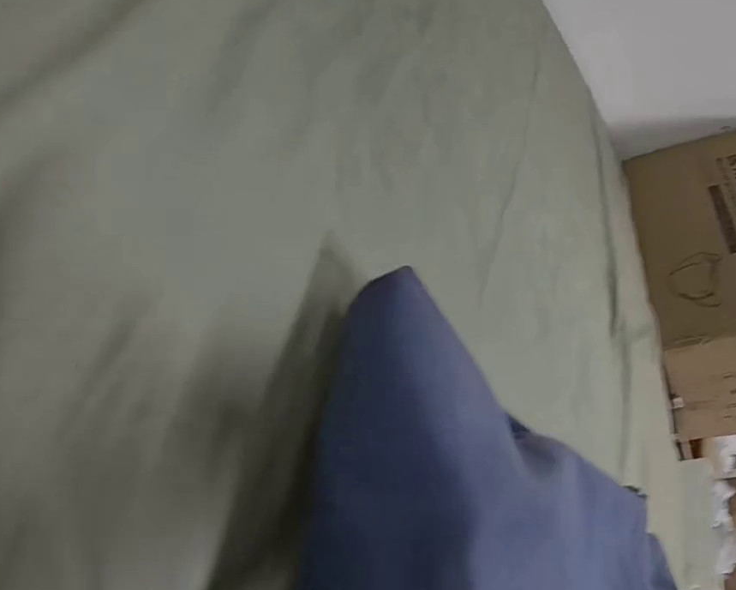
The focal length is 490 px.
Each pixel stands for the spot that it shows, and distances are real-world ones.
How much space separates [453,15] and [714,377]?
2.963ft

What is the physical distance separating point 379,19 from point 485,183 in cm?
10.7

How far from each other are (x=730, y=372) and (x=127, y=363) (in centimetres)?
106.6

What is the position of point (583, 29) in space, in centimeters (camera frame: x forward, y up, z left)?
(90.9, 60.2, -41.5)

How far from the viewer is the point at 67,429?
0.262ft

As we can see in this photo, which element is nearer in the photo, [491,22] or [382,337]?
[382,337]

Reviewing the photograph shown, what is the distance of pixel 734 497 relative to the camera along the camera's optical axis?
4.386 feet

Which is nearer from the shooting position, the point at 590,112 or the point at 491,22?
the point at 491,22

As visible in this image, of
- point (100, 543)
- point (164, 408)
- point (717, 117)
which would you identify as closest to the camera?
point (100, 543)

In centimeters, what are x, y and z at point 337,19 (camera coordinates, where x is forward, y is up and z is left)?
(19.7, 12.1, 1.8)

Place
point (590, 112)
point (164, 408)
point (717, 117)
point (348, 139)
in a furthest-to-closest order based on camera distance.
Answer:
point (717, 117) → point (590, 112) → point (348, 139) → point (164, 408)

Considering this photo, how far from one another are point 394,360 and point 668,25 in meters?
1.136

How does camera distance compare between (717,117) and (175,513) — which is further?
(717,117)

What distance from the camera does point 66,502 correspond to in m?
0.074

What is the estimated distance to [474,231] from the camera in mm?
238

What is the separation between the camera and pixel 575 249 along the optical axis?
0.398 metres

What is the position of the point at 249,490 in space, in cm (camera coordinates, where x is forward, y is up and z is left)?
(10.5, -4.3, 2.9)

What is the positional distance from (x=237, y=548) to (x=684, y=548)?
0.921 meters

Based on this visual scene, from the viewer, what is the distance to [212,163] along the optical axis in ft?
0.416

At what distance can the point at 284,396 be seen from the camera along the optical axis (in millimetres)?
122

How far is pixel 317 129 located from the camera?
6.52 inches

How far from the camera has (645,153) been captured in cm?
112.1

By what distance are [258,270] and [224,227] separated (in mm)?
14
